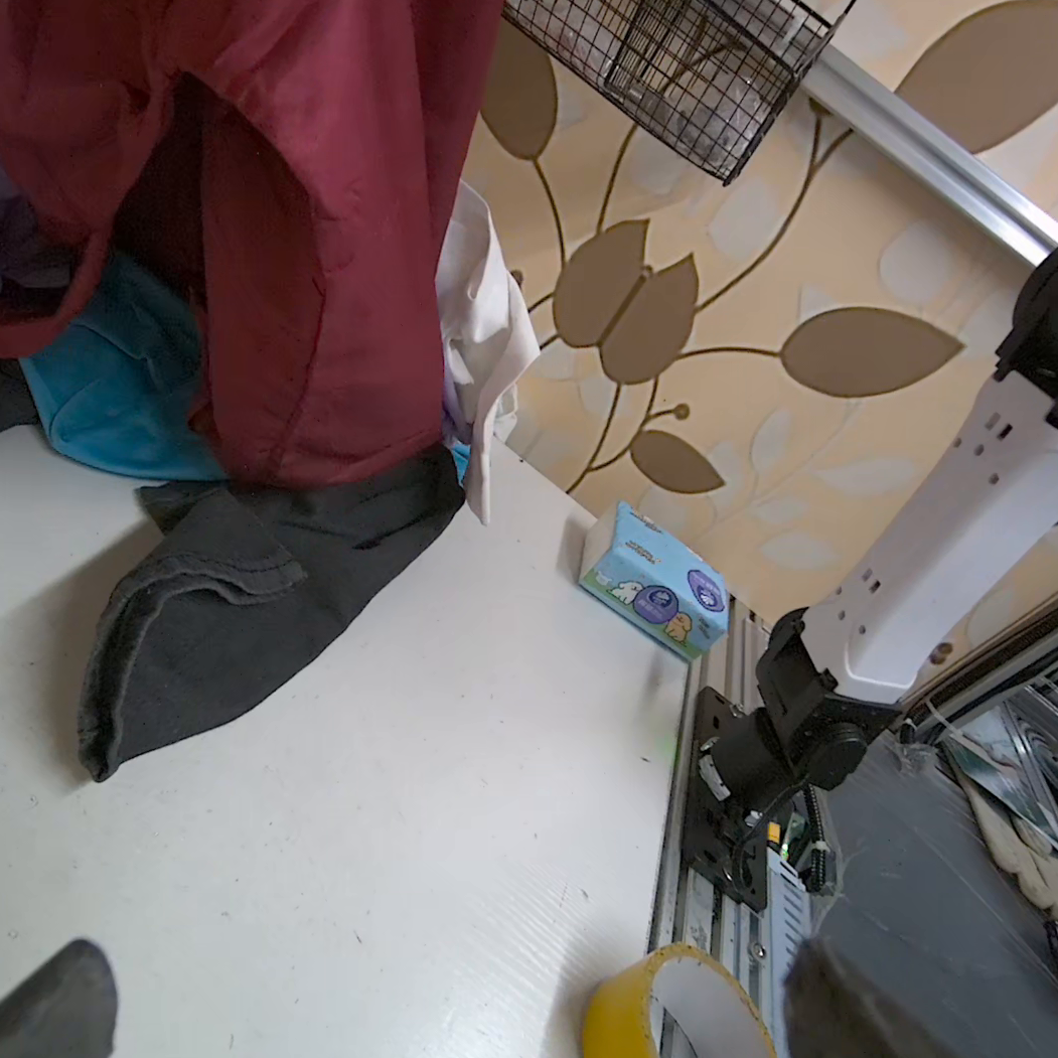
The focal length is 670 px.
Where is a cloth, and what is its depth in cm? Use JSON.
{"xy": [264, 572], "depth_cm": 40.9}
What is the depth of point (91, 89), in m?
0.31
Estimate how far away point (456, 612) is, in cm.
53.3
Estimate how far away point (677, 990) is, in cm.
38.0
